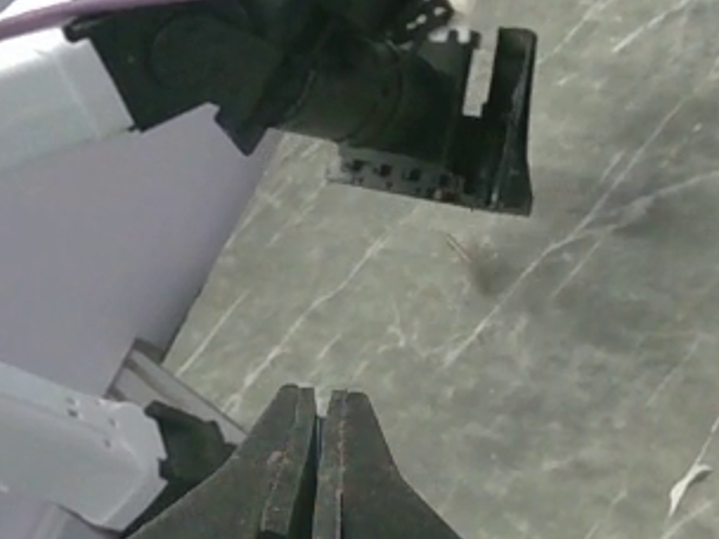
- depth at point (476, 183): 56.3 centimeters
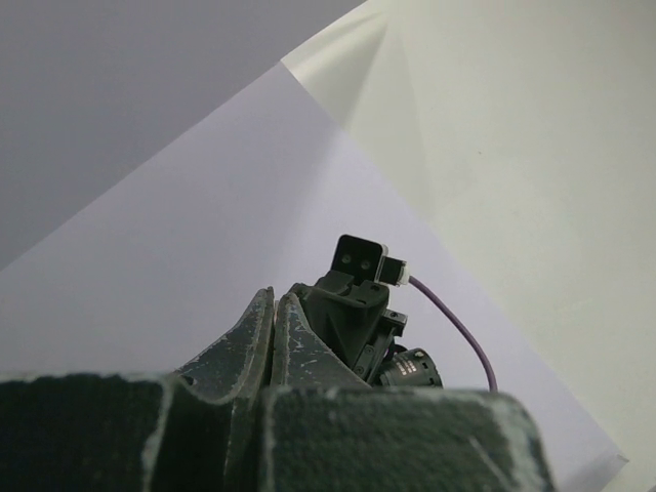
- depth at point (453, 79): 102.4 centimeters
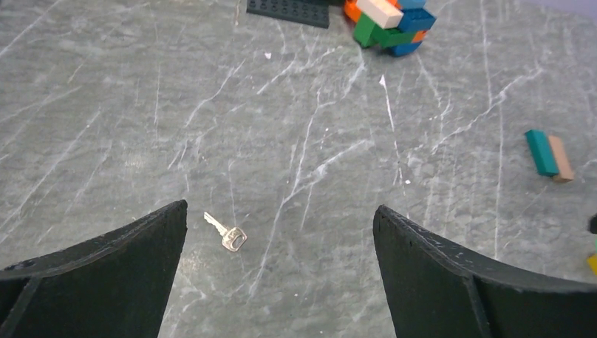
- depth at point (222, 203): 35.0 centimeters
